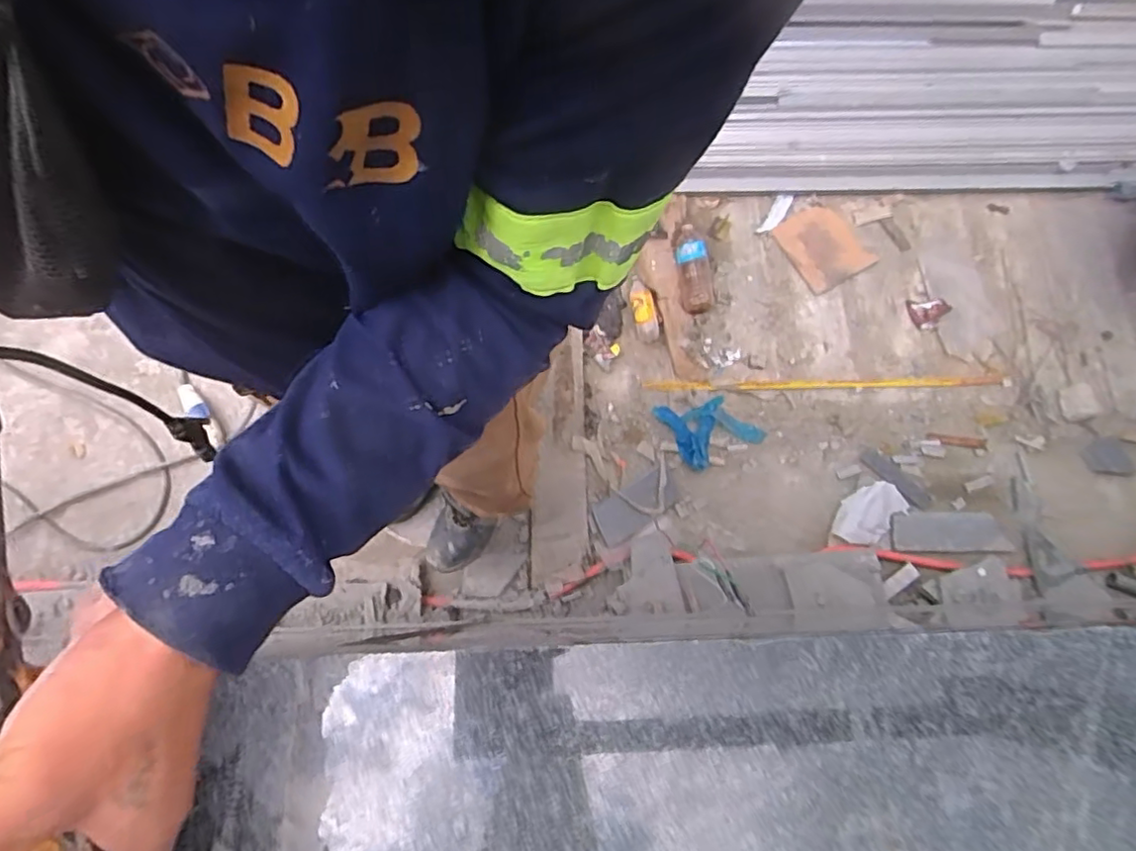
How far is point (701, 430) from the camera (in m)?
1.53
